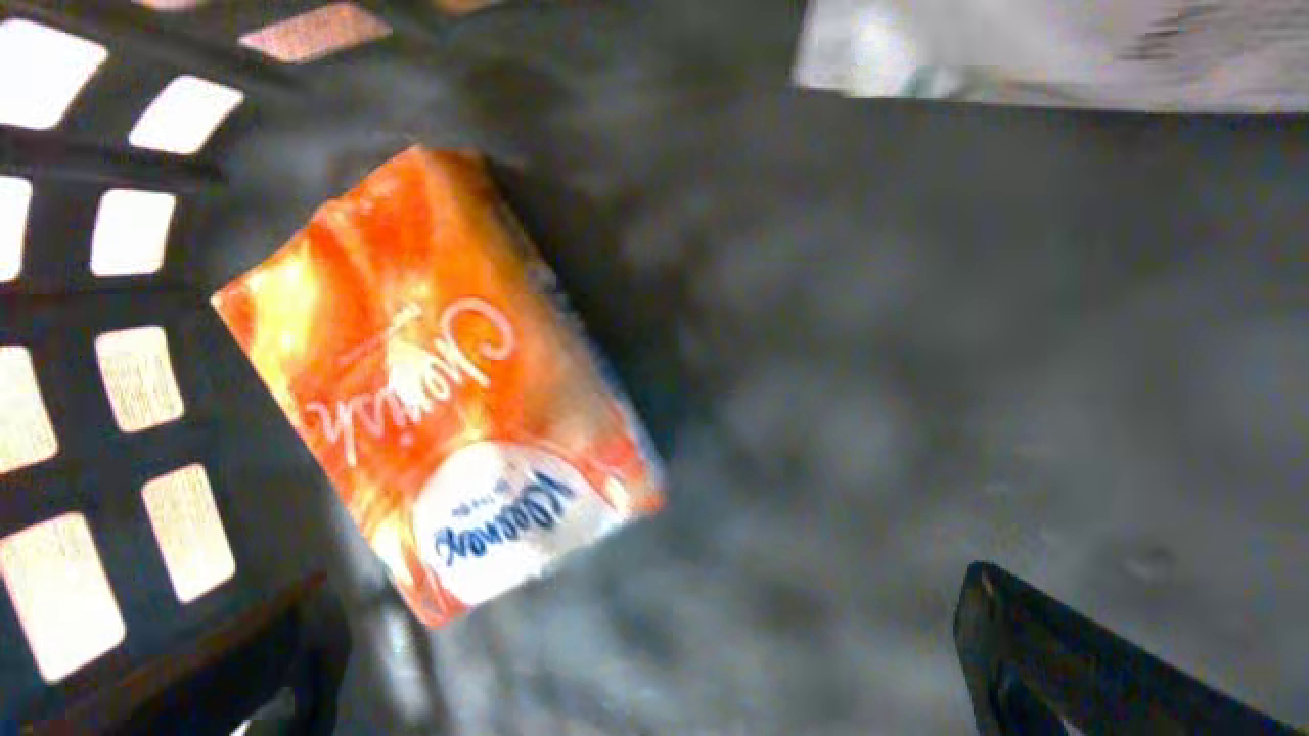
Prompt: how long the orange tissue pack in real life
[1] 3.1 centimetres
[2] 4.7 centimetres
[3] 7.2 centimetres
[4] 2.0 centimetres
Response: [3]

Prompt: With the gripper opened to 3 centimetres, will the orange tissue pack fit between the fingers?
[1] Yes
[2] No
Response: [2]

